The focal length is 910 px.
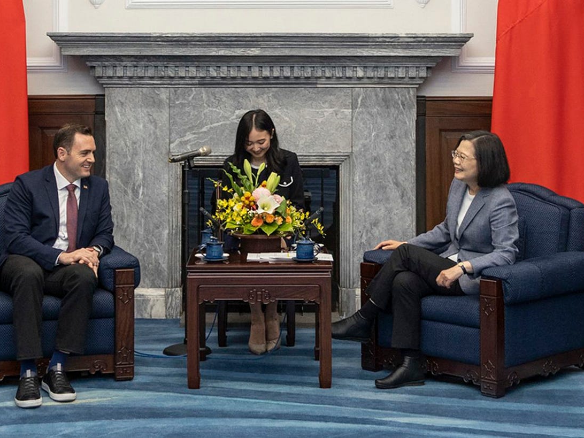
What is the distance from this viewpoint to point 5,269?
13.3ft

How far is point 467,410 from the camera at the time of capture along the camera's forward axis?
12.2 feet

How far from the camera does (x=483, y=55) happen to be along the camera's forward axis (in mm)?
5964

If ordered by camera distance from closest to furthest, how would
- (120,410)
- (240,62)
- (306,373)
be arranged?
(120,410), (306,373), (240,62)

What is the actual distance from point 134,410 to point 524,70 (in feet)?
10.8

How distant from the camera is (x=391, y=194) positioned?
5.87 metres

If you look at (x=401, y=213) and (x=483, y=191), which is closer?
(x=483, y=191)

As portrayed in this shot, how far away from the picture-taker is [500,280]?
3.88 meters

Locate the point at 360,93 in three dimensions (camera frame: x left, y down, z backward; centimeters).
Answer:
(-44, -80, -584)

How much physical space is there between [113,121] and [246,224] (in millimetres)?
1947

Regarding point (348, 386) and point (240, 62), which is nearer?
point (348, 386)

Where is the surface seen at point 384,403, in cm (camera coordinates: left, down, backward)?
(-38, 77, -381)

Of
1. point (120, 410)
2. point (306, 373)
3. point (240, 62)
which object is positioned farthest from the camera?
point (240, 62)

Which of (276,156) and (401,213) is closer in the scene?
(276,156)

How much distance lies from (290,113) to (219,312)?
1.54 meters

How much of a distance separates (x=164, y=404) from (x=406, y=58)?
9.59 ft

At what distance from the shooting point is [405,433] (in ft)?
11.2

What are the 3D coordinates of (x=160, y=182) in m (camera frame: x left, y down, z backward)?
(0.84, -0.24, -5.82)

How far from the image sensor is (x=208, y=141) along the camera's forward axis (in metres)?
5.84

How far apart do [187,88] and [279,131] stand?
0.65 meters

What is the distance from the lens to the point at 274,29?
19.2 ft

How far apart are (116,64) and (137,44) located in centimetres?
21

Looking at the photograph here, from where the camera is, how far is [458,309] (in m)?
4.01
